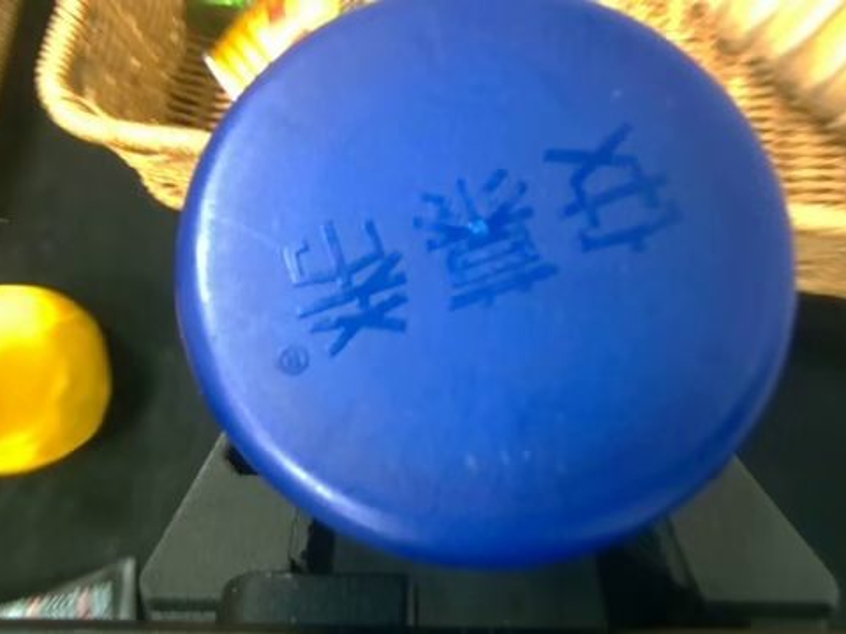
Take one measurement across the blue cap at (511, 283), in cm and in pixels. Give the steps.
True size ≈ 6.8 cm
Opposite edges: (178, 283), (792, 283)
Apparent size = 792 - 178 = 614 px
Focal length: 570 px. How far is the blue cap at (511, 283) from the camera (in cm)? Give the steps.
Depth = focal length · true size / apparent size = 570 · 6.8 / 614 = 6.3 cm
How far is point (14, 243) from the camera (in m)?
0.261
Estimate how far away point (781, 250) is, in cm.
6.4
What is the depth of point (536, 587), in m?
0.209
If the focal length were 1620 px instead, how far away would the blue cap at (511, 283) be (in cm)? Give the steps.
Depth = focal length · true size / apparent size = 1620 · 6.8 / 614 = 17.9 cm
